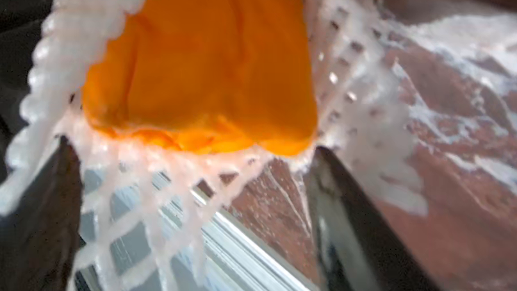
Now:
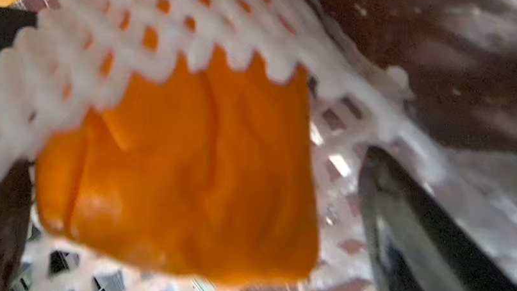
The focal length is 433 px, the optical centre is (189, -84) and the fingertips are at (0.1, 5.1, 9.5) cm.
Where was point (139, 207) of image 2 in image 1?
[185, 79]
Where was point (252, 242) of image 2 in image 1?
[273, 98]
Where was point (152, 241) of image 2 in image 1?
[197, 103]
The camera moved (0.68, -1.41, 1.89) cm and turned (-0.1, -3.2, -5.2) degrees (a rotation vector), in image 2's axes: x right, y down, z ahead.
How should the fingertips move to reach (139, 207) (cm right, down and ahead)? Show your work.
In image 1: (185, 79)
Lens distortion: small
Without the rotation = (185, 79) rotated by (0.1, 3.2, 5.2) degrees = (194, 78)
Disparity in y = 78 - 207 = -129 px
Pixels from centre = 78 - (-84) = 162 px
Depth = (focal length * move down - pixels from centre * move ahead) / disparity = (433 * (-1.41) - 162 * 1.89) / (-129) = (-610.53 - 306.18) / (-129) = -916.71 / (-129) = 7.1 cm
Right of the camera: about -0.8 cm
Down from the camera: about 4.5 cm
Offset = (right, down, depth) - fingertips = (-0.8, 4.5, 7.1) - (0.1, 5.1, 9.5) = (-0.9, -0.6, -2.4) cm
Would closing now pinch that exact spot? maybe
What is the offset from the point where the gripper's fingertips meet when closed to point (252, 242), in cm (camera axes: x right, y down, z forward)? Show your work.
In image 1: (273, 98)
Lens distortion: small
Without the rotation = (273, 98) rotated by (0.1, 3.2, 5.2) degrees = (281, 107)
Disparity in y = 107 - 242 = -135 px
Pixels from centre = 107 - (-84) = 191 px
Depth = (focal length * move down - pixels from centre * move ahead) / disparity = (433 * (-1.41) - 191 * 1.89) / (-135) = (-610.53 - 360.99) / (-135) = -971.52 / (-135) = 7.2 cm
Right of the camera: about 1.1 cm
Down from the camera: about 5.1 cm
Offset = (right, down, depth) - fingertips = (1.1, 5.1, 7.2) - (0.1, 5.1, 9.5) = (1.0, 0.0, -2.3) cm
Would closing now pinch that exact spot? maybe
